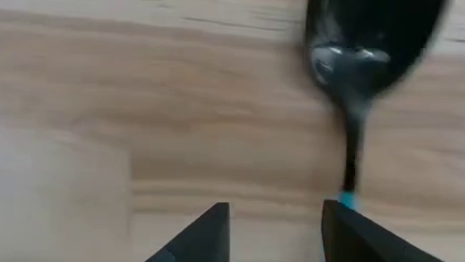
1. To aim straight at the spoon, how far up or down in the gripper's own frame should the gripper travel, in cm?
Up: 6.3 centimeters.
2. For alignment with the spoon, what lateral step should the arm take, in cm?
Right: 3.0 centimeters.
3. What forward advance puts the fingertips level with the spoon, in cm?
1.7 centimeters.
